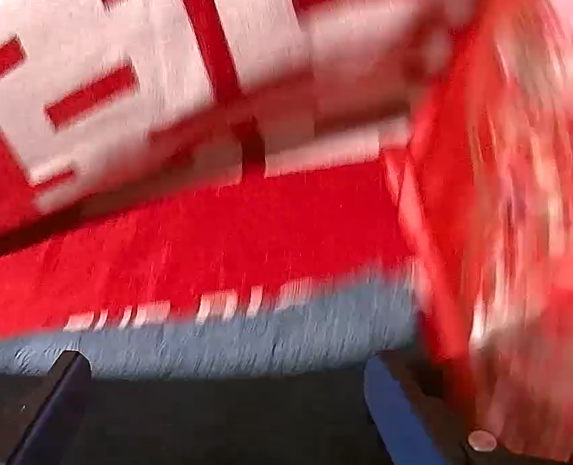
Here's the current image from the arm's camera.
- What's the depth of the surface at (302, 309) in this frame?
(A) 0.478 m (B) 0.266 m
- (B) 0.266 m
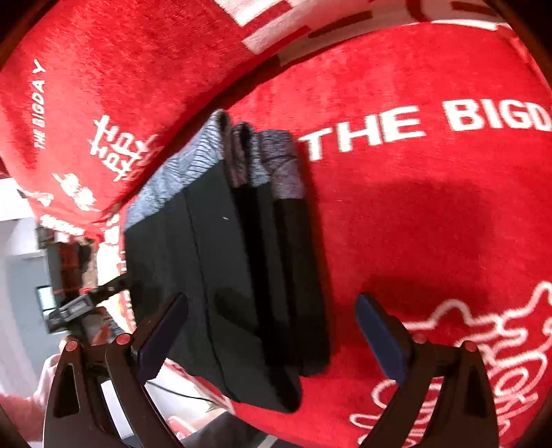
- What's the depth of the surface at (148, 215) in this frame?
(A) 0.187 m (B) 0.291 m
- (A) 0.187 m
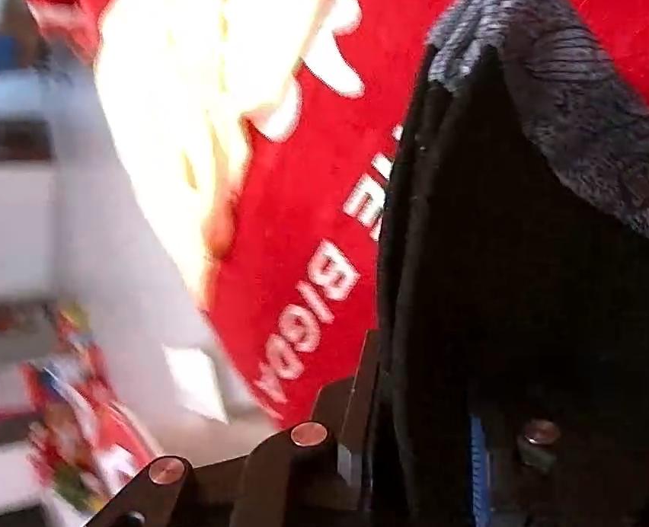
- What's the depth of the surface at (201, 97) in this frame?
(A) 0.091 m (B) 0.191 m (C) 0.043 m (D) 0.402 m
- (D) 0.402 m
